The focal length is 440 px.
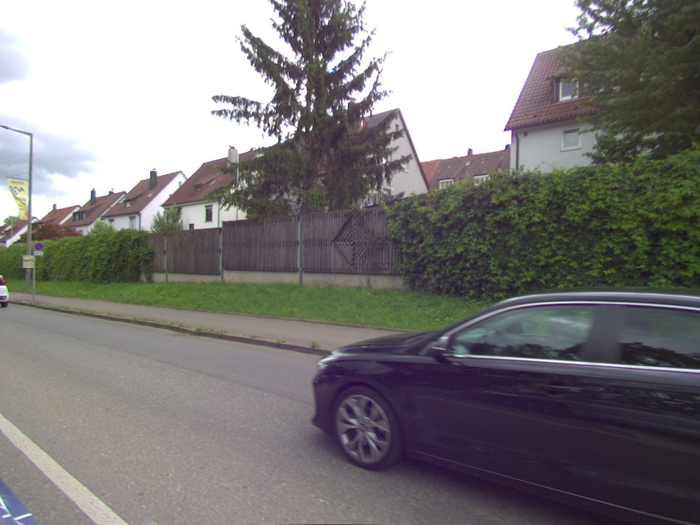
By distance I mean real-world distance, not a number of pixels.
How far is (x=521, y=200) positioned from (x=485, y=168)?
150 ft

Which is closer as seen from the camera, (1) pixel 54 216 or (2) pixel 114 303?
(2) pixel 114 303

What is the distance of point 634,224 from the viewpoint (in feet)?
28.9

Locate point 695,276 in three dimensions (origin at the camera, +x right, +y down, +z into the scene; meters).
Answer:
(6.29, 0.24, 8.20)

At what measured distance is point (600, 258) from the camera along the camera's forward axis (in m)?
9.19

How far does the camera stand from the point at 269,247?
1680 centimetres

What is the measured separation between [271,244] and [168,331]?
19.4 ft

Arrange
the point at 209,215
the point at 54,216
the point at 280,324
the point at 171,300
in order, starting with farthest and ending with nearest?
the point at 54,216 → the point at 209,215 → the point at 171,300 → the point at 280,324

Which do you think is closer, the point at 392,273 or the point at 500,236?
the point at 500,236

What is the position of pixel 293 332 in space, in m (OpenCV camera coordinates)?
(-1.39, 1.67, 10.71)

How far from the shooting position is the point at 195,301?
1655 cm

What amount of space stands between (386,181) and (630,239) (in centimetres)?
1119

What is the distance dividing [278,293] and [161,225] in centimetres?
2877

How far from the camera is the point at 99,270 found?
25788 mm

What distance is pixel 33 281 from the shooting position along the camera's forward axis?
34.5m

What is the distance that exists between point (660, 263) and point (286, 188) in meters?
14.1

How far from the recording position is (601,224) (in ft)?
29.5

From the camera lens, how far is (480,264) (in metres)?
10.6

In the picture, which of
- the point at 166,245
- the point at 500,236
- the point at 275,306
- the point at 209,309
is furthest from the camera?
the point at 166,245

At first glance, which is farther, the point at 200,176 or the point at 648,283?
the point at 200,176

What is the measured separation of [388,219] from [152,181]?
45.3 m

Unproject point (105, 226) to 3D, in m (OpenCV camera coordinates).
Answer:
(-27.65, -3.93, 48.29)

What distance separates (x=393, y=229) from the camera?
12.6 meters
